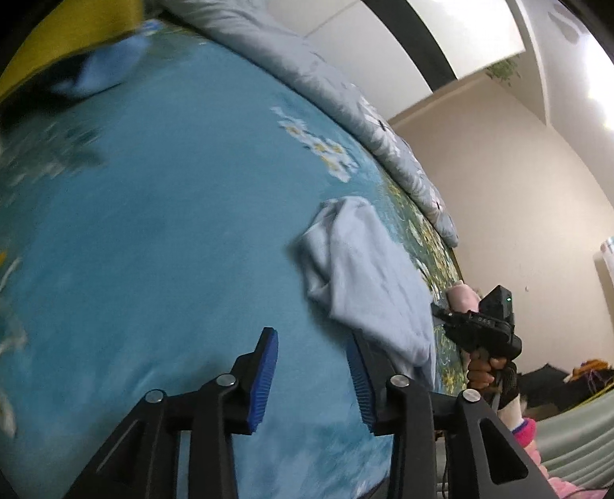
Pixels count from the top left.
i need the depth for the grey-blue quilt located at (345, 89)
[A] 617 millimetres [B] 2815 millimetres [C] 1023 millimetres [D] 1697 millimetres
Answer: [A]
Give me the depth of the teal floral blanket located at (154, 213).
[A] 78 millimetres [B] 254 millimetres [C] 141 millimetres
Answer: [C]
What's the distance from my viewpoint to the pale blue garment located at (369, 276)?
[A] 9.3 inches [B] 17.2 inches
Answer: [A]
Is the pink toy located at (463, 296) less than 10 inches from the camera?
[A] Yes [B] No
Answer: [B]
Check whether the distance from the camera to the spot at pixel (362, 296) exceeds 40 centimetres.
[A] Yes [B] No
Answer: [B]
